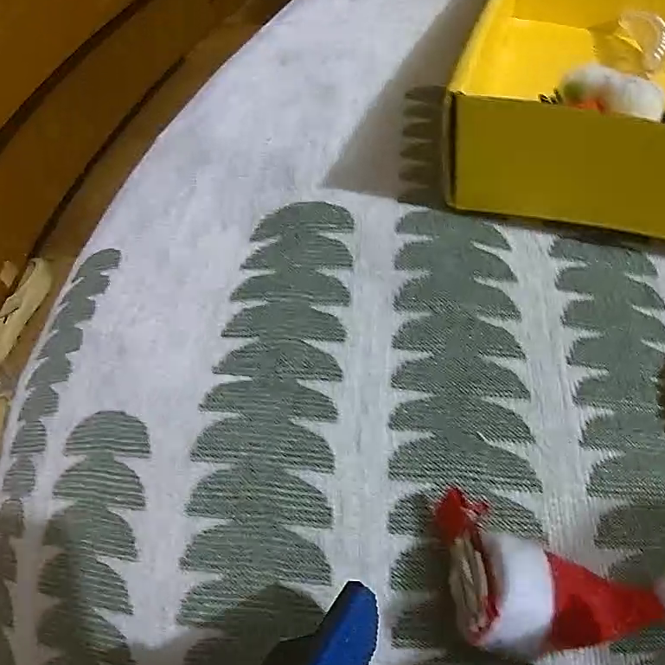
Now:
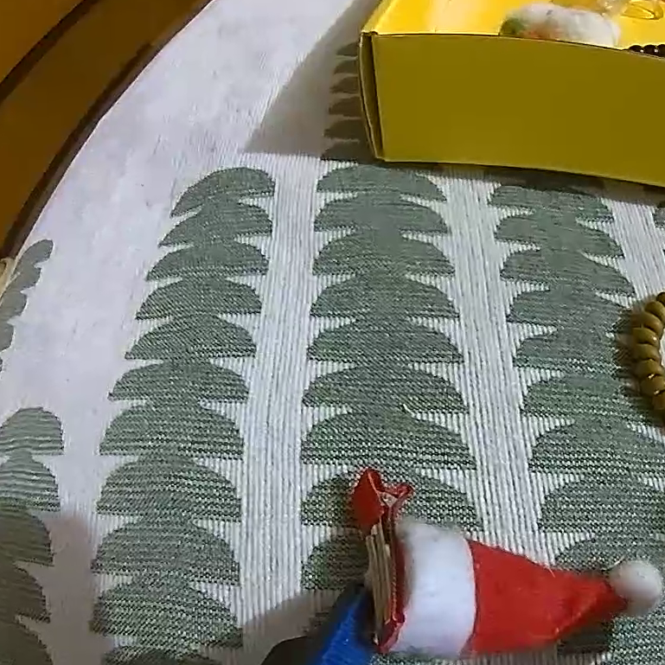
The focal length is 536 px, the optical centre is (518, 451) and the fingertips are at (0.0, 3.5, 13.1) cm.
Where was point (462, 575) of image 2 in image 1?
[543, 580]
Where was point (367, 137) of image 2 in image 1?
[441, 185]
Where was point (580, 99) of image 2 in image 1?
[638, 168]
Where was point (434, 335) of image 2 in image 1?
[504, 373]
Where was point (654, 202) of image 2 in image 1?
out of view
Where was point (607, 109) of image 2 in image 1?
[660, 178]
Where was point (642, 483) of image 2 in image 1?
out of view
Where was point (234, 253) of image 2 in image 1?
[317, 283]
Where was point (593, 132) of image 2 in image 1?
[646, 198]
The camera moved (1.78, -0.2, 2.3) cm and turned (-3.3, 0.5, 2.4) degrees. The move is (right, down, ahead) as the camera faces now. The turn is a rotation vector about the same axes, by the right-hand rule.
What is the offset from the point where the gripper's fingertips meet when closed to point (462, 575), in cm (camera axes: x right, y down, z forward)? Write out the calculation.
Match in image 1: (543, 580)
Lens distortion: small
Without the rotation = (543, 580) rotated by (3.3, -0.5, -2.4) degrees = (543, 547)
Shift in x = 543 − 462 = 81 px
Pixels from centre = 543 − 518 = 25 px
Depth = (focal length × move right − pixels from centre × move ahead) ÷ shift = (536 × 1.78 − 25 × 2.3) ÷ 81 = (954.08 − 57.5) ÷ 81 = 896.58 ÷ 81 = 11.1 cm
Right of the camera = (x − centre x) × depth ÷ focal length = (462 − 518) × 11.1 ÷ 536 = -1.2 cm
Down from the camera = (y − centre y) × depth ÷ focal length = (575 − 451) × 11.1 ÷ 536 = 2.6 cm
Offset = (right, down, depth) − fingertips = (-1.2, 2.6, 11.1) − (0.0, 3.5, 13.1) = (-1.2, -0.9, -2.0) cm
Between the fingers? maybe
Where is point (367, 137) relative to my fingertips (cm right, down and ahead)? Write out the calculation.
Match in image 1: (441, 185)
Lens distortion: too large to triangulate
Estimated depth ≈ 17.8 cm
Right of the camera ≈ -5.9 cm
Down from the camera ≈ -12.3 cm
Offset = (right, down, depth) − fingertips = (-5.9, -12.3, 17.8) − (0.0, 3.5, 13.1) = (-5.9, -15.8, 4.7) cm
Between the fingers? no
